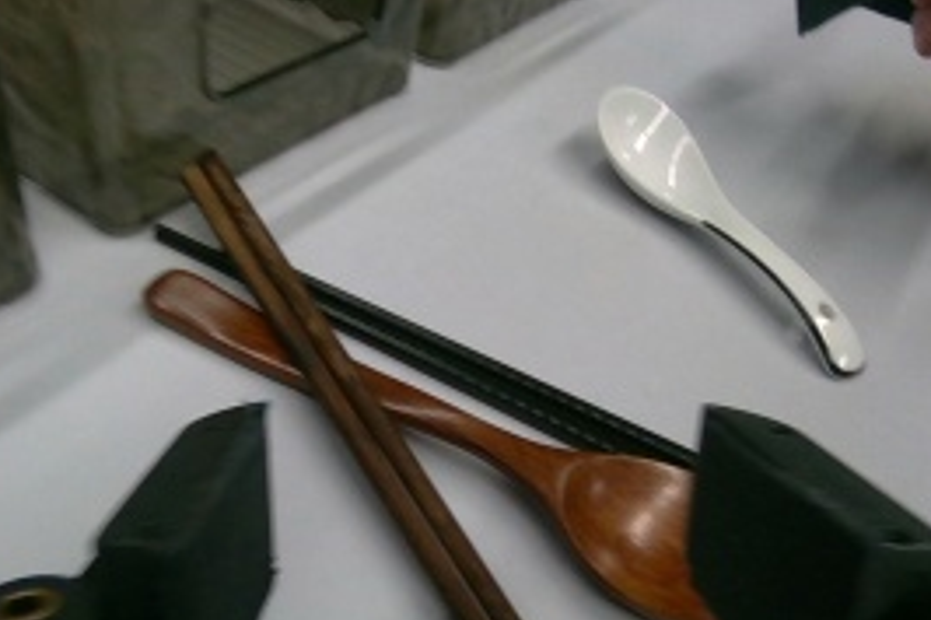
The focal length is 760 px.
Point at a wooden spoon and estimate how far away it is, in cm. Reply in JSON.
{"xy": [614, 499], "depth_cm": 17.8}
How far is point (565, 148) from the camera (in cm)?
29.8
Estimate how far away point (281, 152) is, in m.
0.259
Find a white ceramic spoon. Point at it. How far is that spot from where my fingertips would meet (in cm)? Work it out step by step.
Where the fingertips would meet: pixel (481, 459), depth ≈ 11.4 cm
White ceramic spoon: pixel (656, 155), depth ≈ 28.2 cm
Forward = object depth − fingertip depth = 28.2 − 11.4 = 16.8 cm
Right of the fingertips ≈ 8.0 cm
Down from the fingertips ≈ -10.2 cm
Straight-line distance = √(forward² + right² + down²) = √(16.8² + 8.0² + (-10.2)²) = 21.2 cm
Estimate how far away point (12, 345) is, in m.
0.189
